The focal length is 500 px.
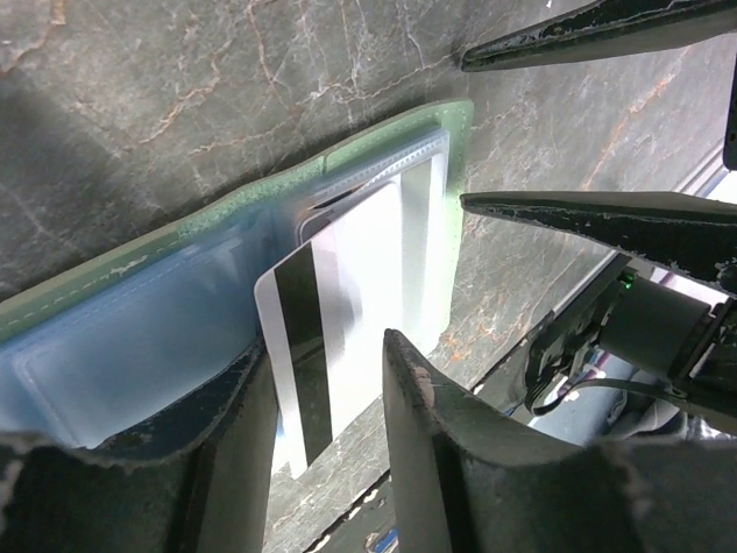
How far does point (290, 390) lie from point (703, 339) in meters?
0.314

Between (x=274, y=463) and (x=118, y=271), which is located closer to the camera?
(x=118, y=271)

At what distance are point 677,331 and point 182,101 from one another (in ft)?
1.170

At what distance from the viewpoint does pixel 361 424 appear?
0.219 meters

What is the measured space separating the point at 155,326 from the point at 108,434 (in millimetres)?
29

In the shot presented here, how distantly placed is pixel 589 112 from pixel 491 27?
10.5 centimetres

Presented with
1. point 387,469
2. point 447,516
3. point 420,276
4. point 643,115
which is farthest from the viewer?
point 643,115

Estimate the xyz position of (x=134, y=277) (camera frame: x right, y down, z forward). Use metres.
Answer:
(-0.052, 0.000, 0.108)

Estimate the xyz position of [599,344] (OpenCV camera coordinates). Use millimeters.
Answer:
(173, 51, 390)

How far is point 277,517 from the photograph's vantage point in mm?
202

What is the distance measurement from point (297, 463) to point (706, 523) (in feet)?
0.504

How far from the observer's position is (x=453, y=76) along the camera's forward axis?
163mm

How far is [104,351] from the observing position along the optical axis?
10.8 cm

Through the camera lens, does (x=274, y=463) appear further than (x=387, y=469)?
No

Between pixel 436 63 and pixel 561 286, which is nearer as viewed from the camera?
pixel 436 63

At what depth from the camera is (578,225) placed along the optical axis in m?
0.139

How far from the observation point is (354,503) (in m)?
0.249

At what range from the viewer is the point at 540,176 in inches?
9.48

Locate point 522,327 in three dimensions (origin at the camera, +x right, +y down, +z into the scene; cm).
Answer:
(9.2, 3.1, 31.1)

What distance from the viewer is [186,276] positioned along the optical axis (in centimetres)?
11.7

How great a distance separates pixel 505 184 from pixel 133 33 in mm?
165

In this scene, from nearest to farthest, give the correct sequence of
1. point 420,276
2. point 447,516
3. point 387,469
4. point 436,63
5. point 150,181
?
1. point 447,516
2. point 150,181
3. point 436,63
4. point 420,276
5. point 387,469

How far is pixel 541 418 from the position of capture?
42.7 centimetres
